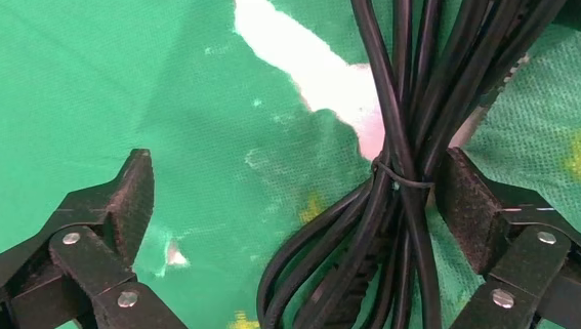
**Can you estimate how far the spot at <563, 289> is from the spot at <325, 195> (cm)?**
The distance of the spot at <325, 195> from the spot at <563, 289> is about 9.4 centimetres.

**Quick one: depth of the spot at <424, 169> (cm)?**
The distance between the lens and the spot at <424, 169> is 15.0 centimetres.

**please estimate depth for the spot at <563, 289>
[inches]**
Seen from the camera, the spot at <563, 289> lies at a depth of 4.2 inches.

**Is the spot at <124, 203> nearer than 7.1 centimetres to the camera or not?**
nope

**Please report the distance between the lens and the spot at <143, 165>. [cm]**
Along the camera's viewing axis, the spot at <143, 165> is 14.8 centimetres out.

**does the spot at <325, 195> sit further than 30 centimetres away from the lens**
nope

